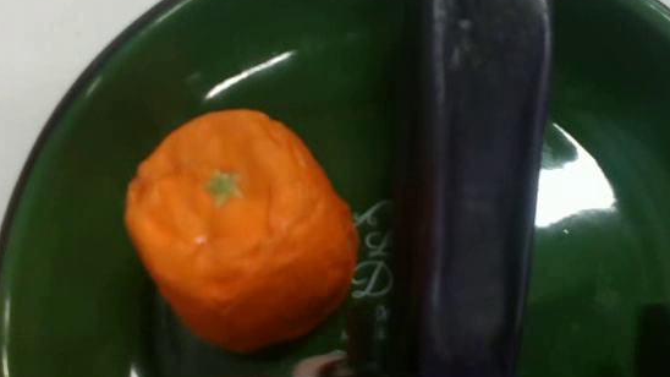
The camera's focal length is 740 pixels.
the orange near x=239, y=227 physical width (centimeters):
5.2
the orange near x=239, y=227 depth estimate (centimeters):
18.2
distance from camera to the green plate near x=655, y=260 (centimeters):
22.2
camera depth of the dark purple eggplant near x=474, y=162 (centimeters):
18.6
